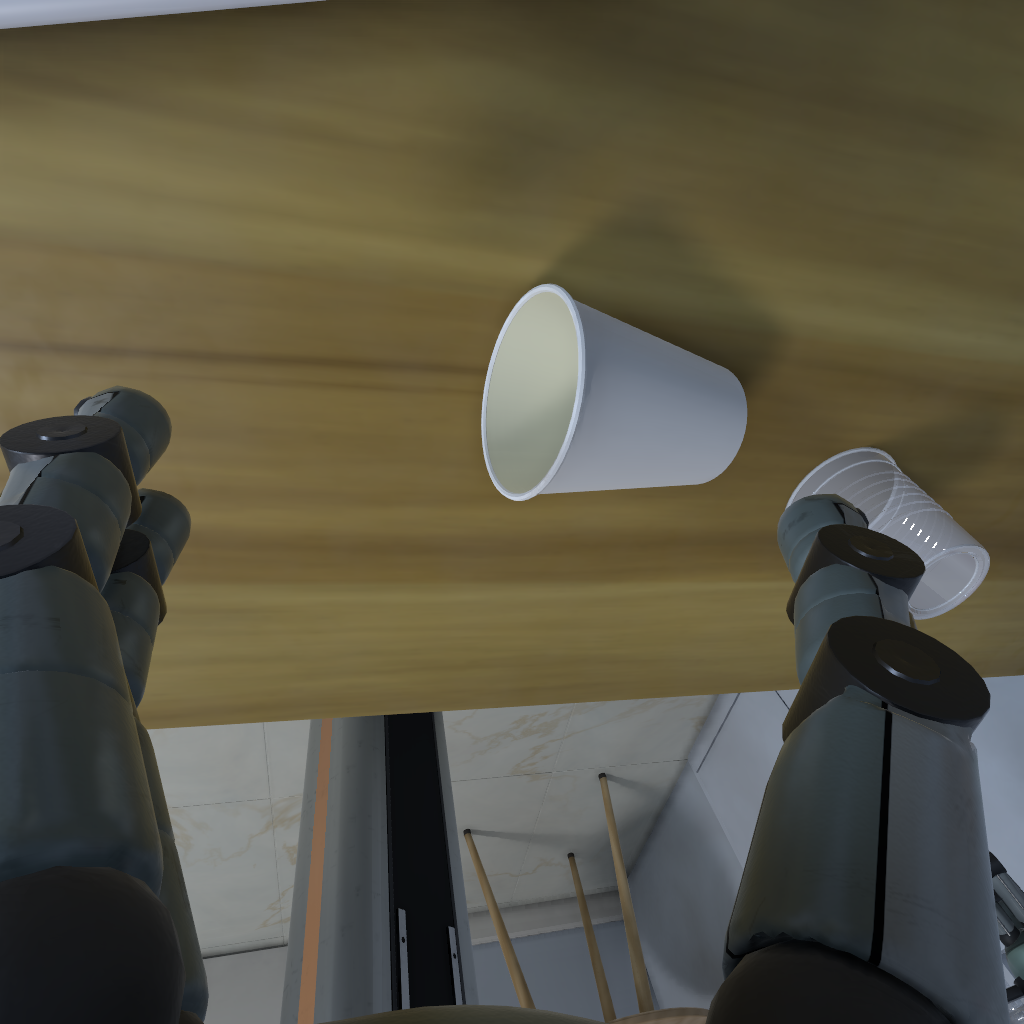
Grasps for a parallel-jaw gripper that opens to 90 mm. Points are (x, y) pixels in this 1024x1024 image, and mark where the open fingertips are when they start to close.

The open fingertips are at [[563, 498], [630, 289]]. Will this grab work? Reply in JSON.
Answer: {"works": true}

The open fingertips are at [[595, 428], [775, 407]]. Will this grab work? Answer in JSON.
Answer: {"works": false, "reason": "finger_hits_object"}

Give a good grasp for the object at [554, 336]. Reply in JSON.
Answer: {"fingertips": [[592, 491], [662, 307]]}

